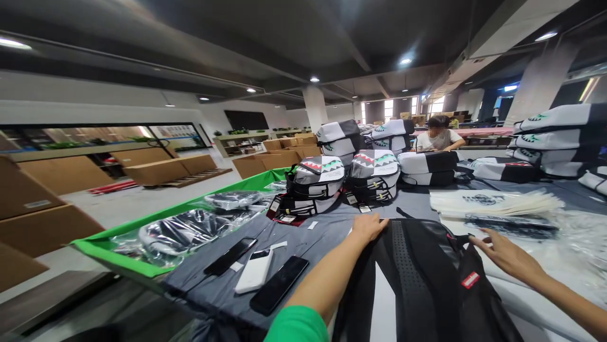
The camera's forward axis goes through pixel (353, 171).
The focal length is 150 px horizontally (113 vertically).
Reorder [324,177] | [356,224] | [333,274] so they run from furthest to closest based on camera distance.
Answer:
[324,177] > [356,224] > [333,274]

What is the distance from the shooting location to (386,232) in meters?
0.468

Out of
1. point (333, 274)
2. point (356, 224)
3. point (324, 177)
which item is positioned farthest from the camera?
point (324, 177)

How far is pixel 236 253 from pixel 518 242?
1046 mm

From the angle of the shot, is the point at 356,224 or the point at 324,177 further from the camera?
the point at 324,177

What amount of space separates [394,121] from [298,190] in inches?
39.41

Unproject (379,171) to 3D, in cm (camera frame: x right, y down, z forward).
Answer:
(16.4, -0.3, 94.5)

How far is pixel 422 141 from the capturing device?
6.208 ft

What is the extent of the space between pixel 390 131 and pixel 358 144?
0.922 ft

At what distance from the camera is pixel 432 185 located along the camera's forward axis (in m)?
1.066

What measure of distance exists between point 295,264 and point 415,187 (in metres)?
0.873

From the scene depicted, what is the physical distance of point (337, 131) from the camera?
108.1 centimetres

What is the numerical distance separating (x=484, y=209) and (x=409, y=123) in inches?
41.47

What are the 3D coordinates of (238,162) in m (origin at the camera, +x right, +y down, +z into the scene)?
(-1.949, -0.225, 2.538)

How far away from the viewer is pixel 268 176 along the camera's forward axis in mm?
2588

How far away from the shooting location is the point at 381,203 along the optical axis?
86.3 cm

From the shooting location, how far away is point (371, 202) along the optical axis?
0.860 meters

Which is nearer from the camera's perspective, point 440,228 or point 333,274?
point 333,274

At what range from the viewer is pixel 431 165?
906mm

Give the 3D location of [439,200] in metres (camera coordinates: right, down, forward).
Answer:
(0.491, 0.216, 0.850)

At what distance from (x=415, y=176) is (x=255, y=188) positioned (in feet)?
6.952

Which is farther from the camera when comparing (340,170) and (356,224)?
(340,170)

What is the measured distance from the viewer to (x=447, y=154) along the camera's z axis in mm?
878
